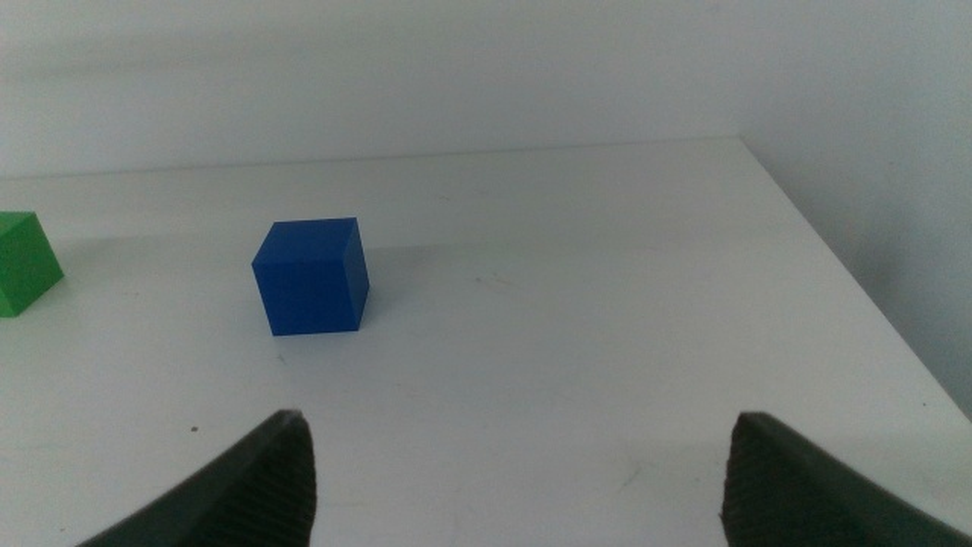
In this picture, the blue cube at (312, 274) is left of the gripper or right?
Left.

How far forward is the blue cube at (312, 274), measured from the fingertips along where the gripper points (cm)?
26.2 cm.

